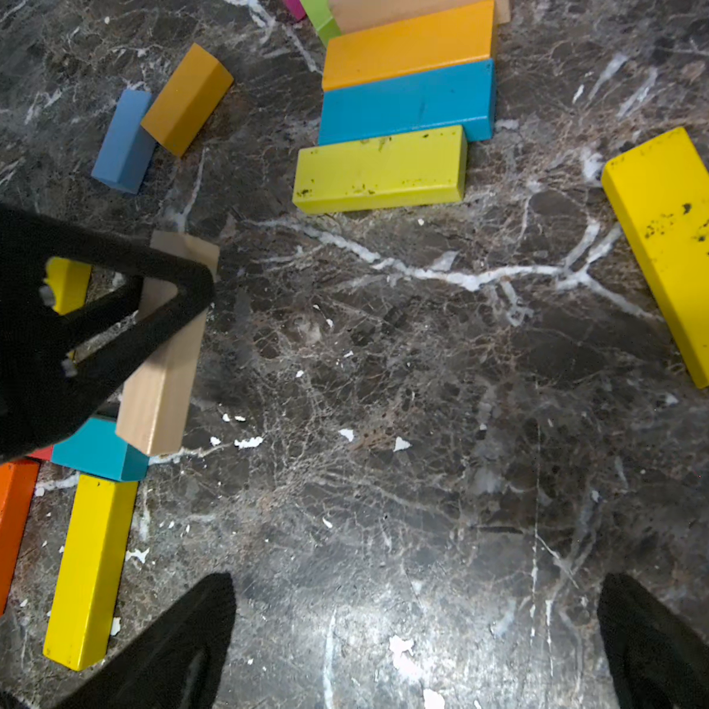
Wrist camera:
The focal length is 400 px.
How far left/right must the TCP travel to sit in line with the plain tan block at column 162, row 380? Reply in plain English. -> For the fingers to line up with the plain tan block at column 162, row 380, the hand should shift 114 millimetres left.
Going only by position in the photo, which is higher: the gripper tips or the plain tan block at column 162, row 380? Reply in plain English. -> In the photo, the plain tan block at column 162, row 380 appears higher than the gripper tips.
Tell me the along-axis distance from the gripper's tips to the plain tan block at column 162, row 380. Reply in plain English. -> The forward offset of the plain tan block at column 162, row 380 from the gripper's fingertips along the gripper's axis is 94 millimetres.
